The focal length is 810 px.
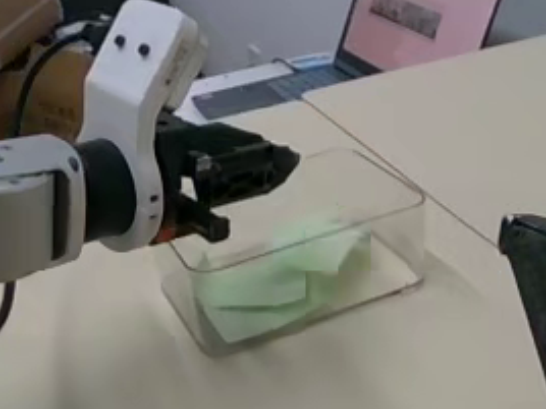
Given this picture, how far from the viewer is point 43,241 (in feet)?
1.138

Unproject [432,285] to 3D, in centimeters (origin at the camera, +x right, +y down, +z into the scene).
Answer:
(9.0, 4.6, 47.9)

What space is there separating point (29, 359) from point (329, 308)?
17.3 centimetres

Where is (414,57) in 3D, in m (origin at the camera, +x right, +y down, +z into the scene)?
(0.178, -0.188, 1.050)

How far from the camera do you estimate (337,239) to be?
47.2 centimetres

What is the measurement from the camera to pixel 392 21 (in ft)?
3.670

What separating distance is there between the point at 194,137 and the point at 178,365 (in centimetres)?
12.4

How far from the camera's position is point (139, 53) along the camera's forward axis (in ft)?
1.227

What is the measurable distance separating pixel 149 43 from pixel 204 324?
0.166 m

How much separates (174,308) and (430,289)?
149 mm

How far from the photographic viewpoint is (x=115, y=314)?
48.0 centimetres

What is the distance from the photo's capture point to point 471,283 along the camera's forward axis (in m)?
0.478

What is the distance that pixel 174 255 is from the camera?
1.655 feet

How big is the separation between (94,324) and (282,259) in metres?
0.121

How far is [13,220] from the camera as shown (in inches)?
12.89

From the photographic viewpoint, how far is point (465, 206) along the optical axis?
0.556 m

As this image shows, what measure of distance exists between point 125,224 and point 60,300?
0.141m

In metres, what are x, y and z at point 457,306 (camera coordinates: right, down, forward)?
(0.099, 0.056, 0.459)
